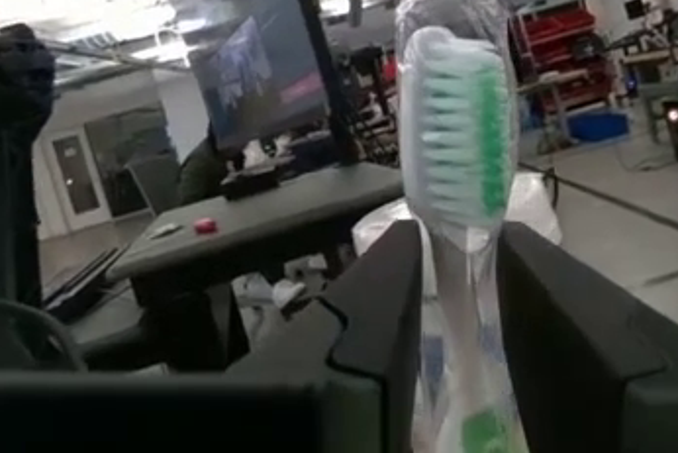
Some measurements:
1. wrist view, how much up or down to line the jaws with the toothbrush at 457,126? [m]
up: 0.024 m
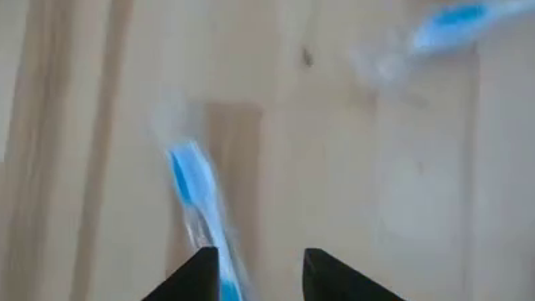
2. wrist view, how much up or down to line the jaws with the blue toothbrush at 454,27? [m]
up: 0.055 m
